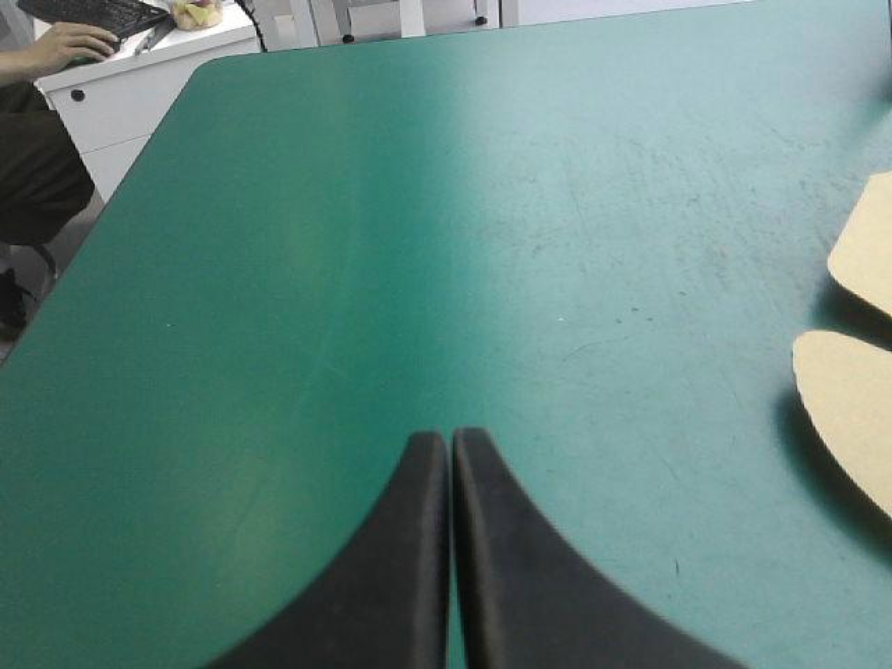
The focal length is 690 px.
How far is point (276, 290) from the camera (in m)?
0.416
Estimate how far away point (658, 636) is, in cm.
6.1
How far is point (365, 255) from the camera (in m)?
0.432
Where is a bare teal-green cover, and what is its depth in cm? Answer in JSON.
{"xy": [460, 237], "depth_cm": 43.6}
